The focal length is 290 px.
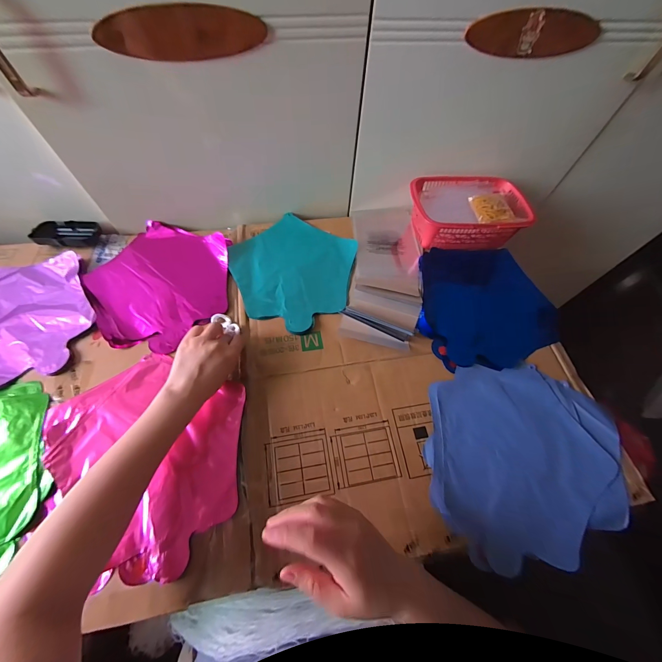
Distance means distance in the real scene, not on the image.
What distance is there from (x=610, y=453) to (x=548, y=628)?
129.6 cm

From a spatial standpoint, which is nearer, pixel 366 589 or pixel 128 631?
pixel 366 589

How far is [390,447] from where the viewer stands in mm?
399

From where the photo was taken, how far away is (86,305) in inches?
18.25

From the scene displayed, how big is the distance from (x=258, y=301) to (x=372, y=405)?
25.1 cm

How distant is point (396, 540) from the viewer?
1.164 feet

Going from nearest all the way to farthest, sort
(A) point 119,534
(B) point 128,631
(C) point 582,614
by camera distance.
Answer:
(A) point 119,534, (B) point 128,631, (C) point 582,614

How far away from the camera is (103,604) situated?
1.024ft

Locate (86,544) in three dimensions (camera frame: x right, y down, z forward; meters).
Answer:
(-0.214, 0.187, 0.255)

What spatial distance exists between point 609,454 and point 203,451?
0.566 metres

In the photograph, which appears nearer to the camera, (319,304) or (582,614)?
(319,304)

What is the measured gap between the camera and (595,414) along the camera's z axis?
1.436 feet

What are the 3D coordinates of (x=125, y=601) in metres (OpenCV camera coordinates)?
(-0.223, 0.294, 0.315)

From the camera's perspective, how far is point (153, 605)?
31.5 cm

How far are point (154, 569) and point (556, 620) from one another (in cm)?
161.7

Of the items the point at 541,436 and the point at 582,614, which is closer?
the point at 541,436

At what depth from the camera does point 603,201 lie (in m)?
1.000

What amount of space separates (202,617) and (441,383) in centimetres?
50.6

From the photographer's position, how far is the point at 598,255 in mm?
1066

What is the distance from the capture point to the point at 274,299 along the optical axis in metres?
0.495

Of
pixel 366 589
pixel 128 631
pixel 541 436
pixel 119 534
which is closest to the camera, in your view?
pixel 366 589

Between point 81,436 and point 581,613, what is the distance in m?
1.812

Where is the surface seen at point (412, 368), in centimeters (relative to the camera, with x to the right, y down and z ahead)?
(12.6, 5.8, 45.1)
